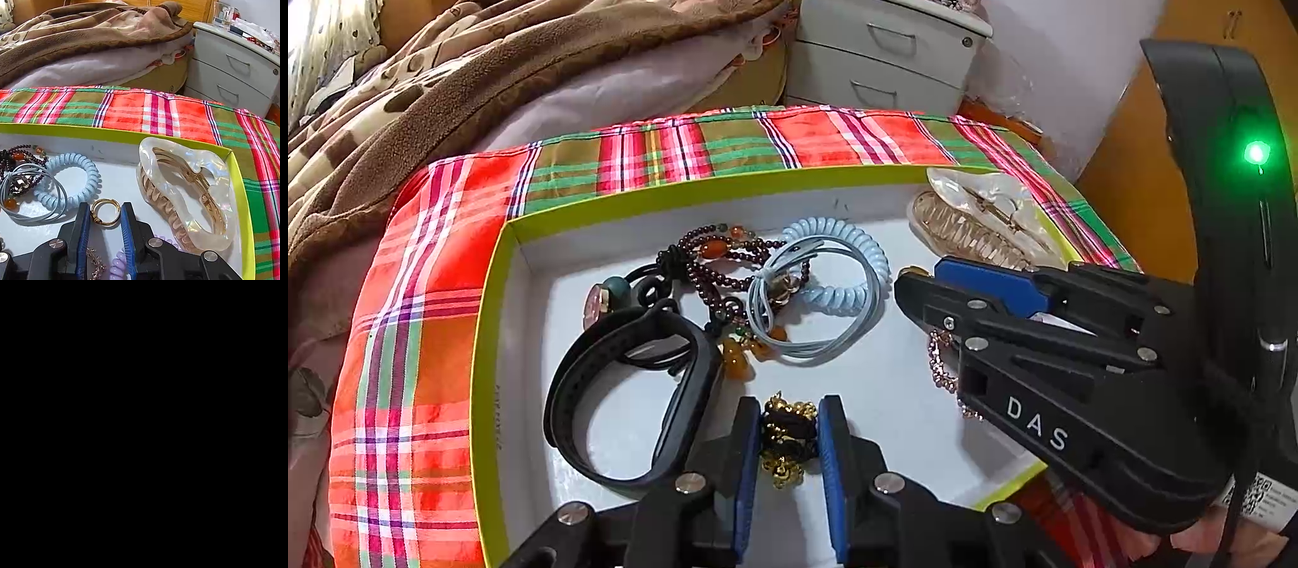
Question: Which would the camera see as farther away: the spot at pixel (10, 149) or the spot at pixel (42, 38)?
Answer: The spot at pixel (42, 38).

Question: Which would the camera see as farther away: the spot at pixel (84, 77) or the spot at pixel (63, 229)?
Answer: The spot at pixel (84, 77).

Question: Which would the camera see as farther away: the spot at pixel (131, 133) or the spot at pixel (86, 32)?
Answer: The spot at pixel (86, 32).

Question: At what distance from the camera does the spot at pixel (151, 270) appear?
Answer: 6.1 cm.

